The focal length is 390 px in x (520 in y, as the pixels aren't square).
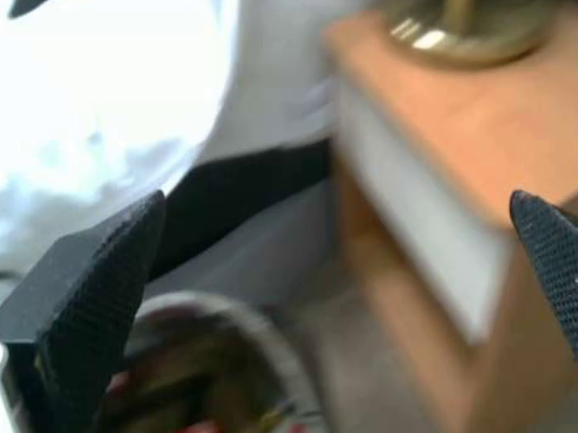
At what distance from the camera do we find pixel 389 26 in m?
0.57

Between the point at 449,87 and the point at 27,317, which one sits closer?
the point at 27,317

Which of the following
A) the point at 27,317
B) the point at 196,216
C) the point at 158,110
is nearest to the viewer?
the point at 27,317

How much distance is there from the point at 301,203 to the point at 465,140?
39.7 centimetres

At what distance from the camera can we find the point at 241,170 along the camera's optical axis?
0.69 m

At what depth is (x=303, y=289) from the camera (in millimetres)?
850

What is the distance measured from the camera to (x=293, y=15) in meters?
0.60

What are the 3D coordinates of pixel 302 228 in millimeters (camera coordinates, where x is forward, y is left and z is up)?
(828, -29, -18)

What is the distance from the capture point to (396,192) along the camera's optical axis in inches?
21.94

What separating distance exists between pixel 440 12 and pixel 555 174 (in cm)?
24.4

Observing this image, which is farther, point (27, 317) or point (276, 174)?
point (276, 174)

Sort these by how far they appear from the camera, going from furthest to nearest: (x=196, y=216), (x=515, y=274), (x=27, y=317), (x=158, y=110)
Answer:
(x=196, y=216), (x=158, y=110), (x=515, y=274), (x=27, y=317)

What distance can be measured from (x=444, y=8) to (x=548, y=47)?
144 millimetres

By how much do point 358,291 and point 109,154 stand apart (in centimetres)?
51.8

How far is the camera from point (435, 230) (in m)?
0.50

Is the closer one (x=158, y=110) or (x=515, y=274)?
(x=515, y=274)

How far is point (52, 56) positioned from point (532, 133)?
1.942ft

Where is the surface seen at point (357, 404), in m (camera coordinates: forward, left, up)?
(0.711, -0.124, -0.253)

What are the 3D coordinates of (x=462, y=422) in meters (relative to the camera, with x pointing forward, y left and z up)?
(0.603, -0.269, -0.239)

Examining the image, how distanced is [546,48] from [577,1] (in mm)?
123

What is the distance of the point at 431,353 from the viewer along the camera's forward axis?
0.67 meters

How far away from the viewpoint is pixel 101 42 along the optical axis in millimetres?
507

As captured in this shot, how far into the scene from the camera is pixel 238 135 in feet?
2.09
